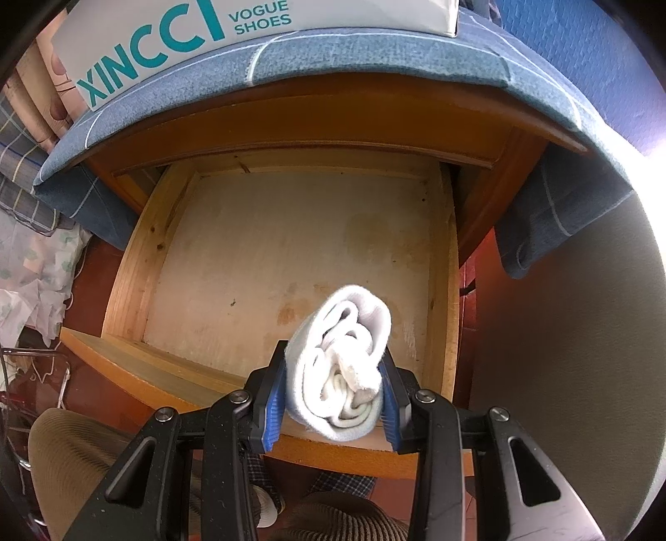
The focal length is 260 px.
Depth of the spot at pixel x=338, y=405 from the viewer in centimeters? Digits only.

8.3

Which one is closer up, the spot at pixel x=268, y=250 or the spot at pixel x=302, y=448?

spot at pixel x=302, y=448

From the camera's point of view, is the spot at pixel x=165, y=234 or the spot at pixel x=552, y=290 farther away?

spot at pixel x=165, y=234

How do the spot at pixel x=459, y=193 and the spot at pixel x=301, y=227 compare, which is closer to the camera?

spot at pixel x=459, y=193

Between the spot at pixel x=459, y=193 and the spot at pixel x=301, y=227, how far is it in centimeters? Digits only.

17.9

